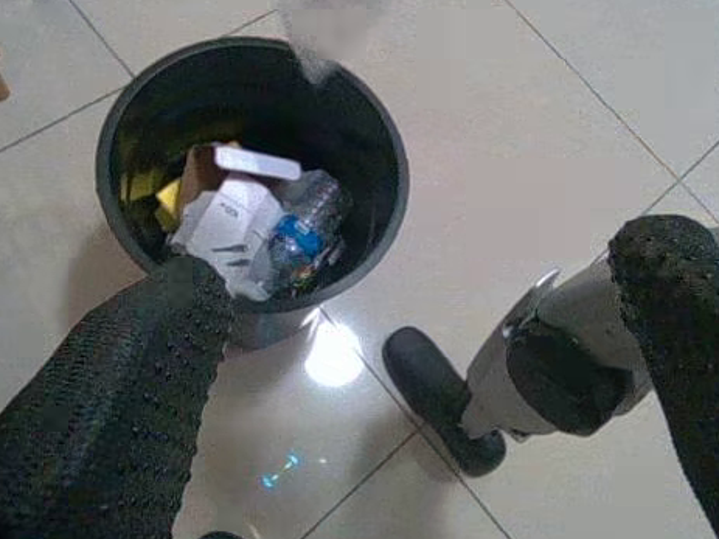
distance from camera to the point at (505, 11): 918 mm
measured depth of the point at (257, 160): 606 mm
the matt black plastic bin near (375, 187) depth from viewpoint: 587 mm
